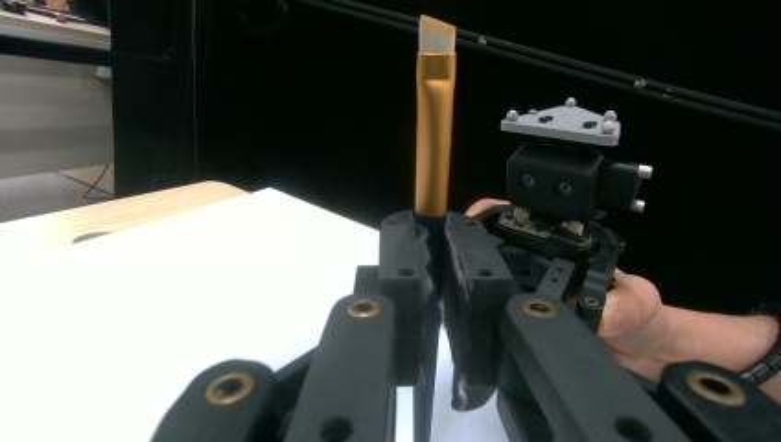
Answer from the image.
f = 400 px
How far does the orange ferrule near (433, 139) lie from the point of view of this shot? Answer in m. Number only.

0.094

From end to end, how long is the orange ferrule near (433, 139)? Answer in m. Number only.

0.038

